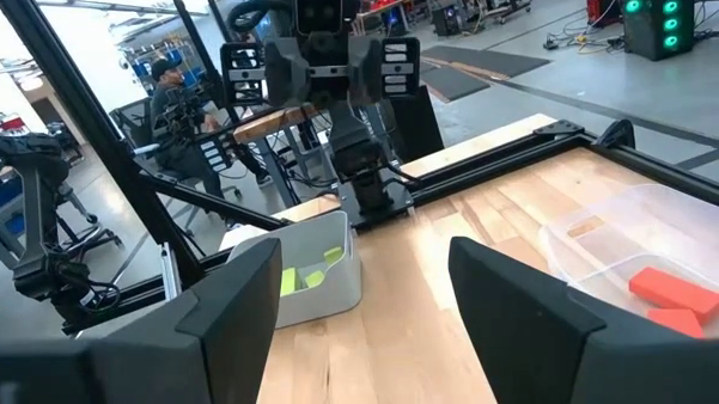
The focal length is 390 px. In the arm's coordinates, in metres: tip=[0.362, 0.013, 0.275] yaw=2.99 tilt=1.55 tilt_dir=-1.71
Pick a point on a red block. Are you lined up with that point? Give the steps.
Red block: at (678, 319)
Going straight down, the gripper lands: below the picture
Offset right in the picture ~ 0.198 m
Offset up in the picture ~ 0.163 m
Picture right, in the arm's axes = (cos(yaw), sin(yaw)) = (cos(2.99), sin(2.99)) = (-0.989, 0.151)
Picture up, in the arm's axes = (-sin(yaw), cos(yaw)) = (-0.151, -0.989)
Move = offset right * picture right + offset up * picture up = 0.198 * (-0.989, 0.151) + 0.163 * (-0.151, -0.989) = (-0.220, -0.131) m
Goal = tip + move = (0.362, 0.013) + (-0.220, -0.131) = (0.142, -0.118) m
Length of the move = sqrt((-0.220)**2 + (-0.131)**2) = 0.256 m
Lined up (within 0.02 m)? 0.256 >= 0.02, so no
